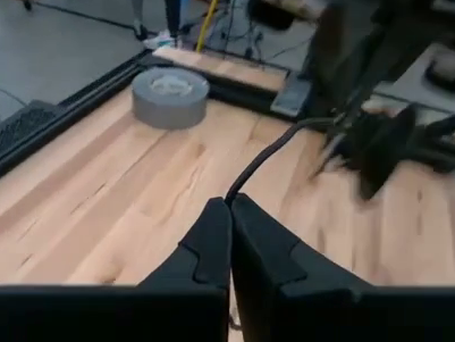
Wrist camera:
> How wide is the grey tape roll @ x=169, y=88, so I know how far to open the claw?
a: 4.9 in
b: 9.3 in
c: 17.3 in
a
